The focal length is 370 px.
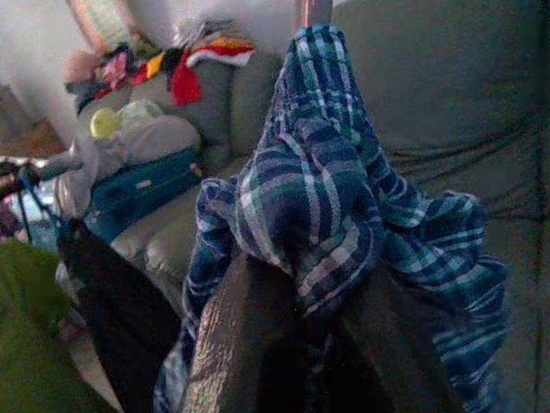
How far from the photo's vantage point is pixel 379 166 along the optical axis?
0.101 meters

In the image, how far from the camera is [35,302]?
59.0 cm

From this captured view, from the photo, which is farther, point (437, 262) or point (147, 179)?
point (147, 179)

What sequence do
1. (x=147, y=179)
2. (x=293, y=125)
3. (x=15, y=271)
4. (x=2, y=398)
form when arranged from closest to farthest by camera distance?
(x=293, y=125)
(x=2, y=398)
(x=15, y=271)
(x=147, y=179)

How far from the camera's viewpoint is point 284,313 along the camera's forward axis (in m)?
0.059

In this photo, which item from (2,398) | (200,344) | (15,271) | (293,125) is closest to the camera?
(200,344)

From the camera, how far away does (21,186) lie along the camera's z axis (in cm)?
52.5

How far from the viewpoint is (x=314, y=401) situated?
6.9cm

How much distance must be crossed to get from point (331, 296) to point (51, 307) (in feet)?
2.312

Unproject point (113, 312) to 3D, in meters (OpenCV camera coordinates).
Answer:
(-0.221, 0.144, 0.498)

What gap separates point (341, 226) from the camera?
0.214 feet

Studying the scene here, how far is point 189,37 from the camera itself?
1421 millimetres

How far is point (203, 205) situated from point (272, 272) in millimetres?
36

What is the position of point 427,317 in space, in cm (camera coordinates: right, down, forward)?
(4.0, 2.9, 9.6)

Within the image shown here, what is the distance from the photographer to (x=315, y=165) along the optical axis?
0.069 meters

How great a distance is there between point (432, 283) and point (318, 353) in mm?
43

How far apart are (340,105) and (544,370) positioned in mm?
548

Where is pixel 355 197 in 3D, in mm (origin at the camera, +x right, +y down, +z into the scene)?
(15, -2, 67)

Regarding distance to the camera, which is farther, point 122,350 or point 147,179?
point 147,179

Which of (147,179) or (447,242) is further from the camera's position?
(147,179)

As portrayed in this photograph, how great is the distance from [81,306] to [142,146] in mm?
760

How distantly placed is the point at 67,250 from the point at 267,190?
1.832ft

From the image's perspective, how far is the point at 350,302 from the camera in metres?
0.061
